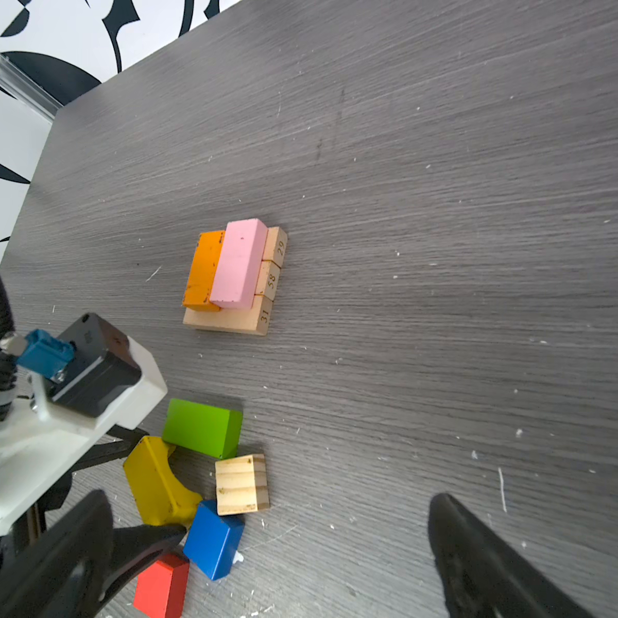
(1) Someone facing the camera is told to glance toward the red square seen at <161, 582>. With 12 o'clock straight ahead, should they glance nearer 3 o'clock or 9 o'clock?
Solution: 3 o'clock.
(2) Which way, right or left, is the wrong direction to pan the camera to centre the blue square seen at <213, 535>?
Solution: Right.
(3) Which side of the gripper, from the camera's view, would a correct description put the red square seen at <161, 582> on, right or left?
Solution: Left.
